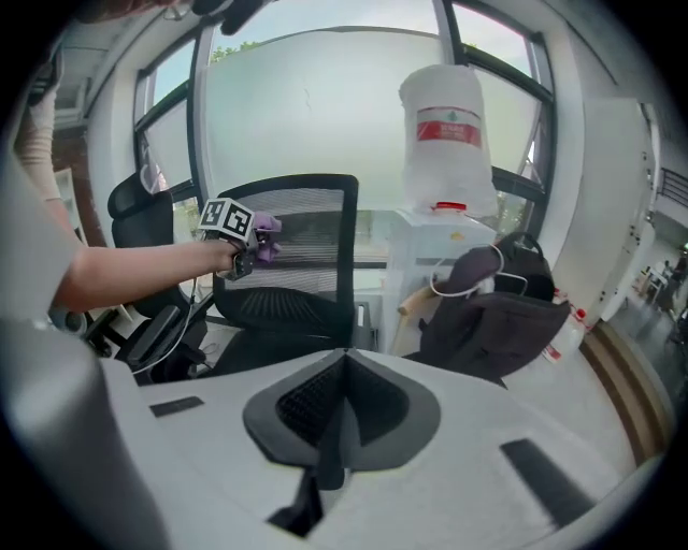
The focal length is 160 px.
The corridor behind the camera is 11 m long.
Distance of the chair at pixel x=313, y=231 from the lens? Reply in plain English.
The distance from the camera to the chair at pixel x=313, y=231 is 42.8 centimetres.
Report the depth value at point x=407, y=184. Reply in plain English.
Point x=407, y=184 is at a depth of 50.0 centimetres.
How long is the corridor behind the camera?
11 m
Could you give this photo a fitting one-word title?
Office
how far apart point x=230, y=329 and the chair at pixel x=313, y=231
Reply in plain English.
Going straight from point x=230, y=329 to the chair at pixel x=313, y=231 covers 129.5 centimetres.
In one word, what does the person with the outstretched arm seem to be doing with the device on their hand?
Demonstrating
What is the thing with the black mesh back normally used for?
It is normally used for sitting on.
